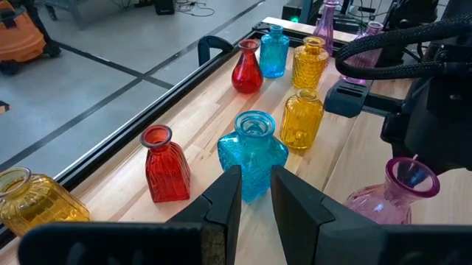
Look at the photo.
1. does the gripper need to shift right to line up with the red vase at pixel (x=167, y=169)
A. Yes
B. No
B
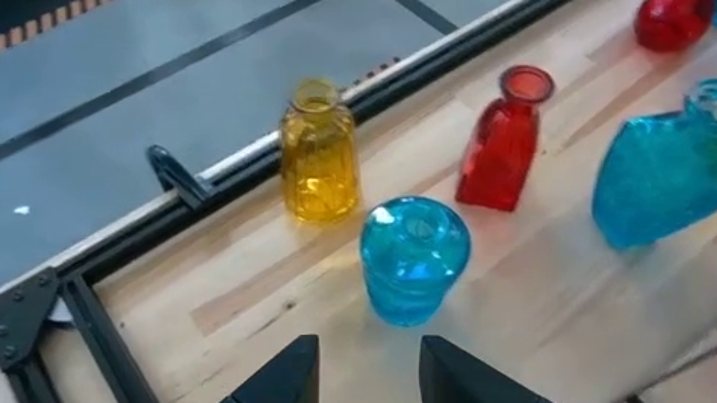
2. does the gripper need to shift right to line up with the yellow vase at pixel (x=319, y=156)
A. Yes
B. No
B
